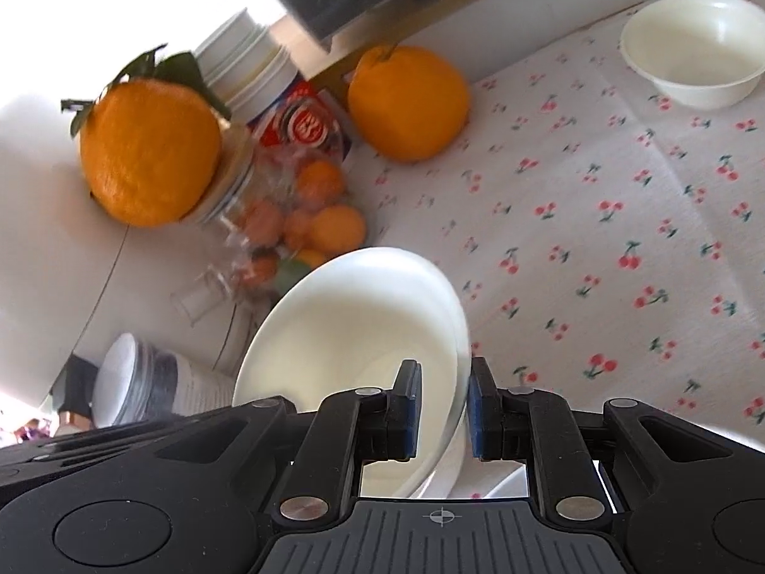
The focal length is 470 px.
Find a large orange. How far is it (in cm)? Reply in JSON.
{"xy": [408, 99], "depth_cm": 33.2}
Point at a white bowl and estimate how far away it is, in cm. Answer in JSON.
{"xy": [706, 47], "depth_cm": 29.0}
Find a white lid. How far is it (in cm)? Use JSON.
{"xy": [117, 369], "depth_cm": 25.1}
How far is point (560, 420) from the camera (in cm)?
8.3
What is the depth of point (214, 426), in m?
0.077
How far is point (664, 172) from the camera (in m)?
0.270
